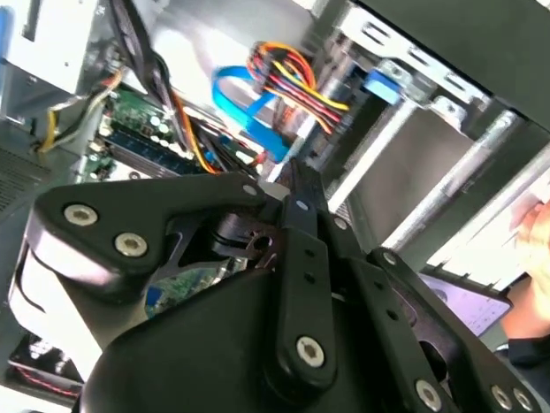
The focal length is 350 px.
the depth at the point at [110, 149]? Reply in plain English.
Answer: Its depth is about 34.2cm.
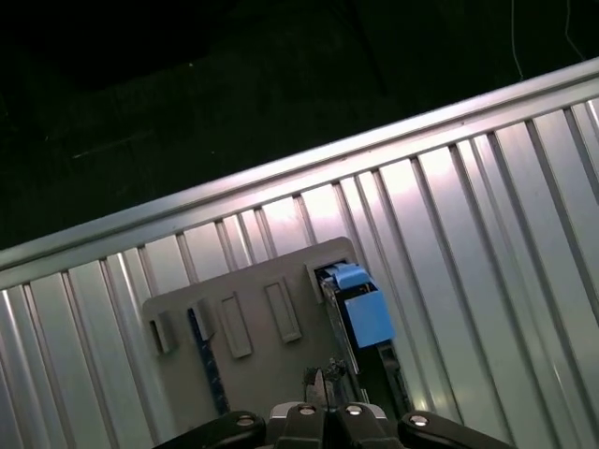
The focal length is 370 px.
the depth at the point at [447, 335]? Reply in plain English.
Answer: Its depth is about 35.1cm.
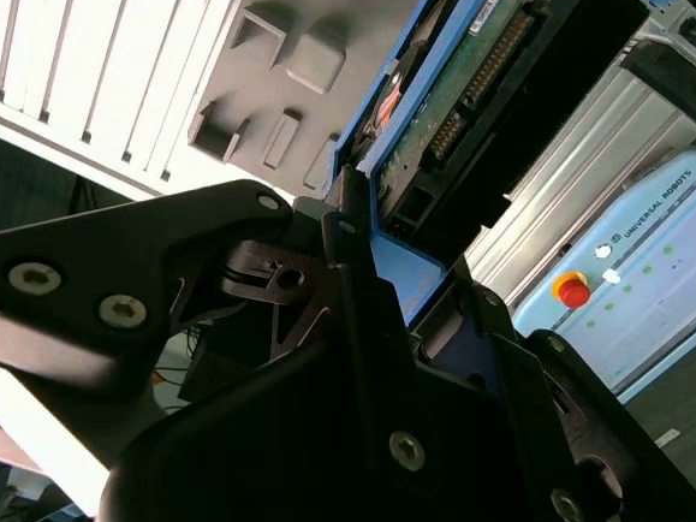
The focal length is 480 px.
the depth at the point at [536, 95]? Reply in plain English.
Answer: Its depth is about 12.0cm.
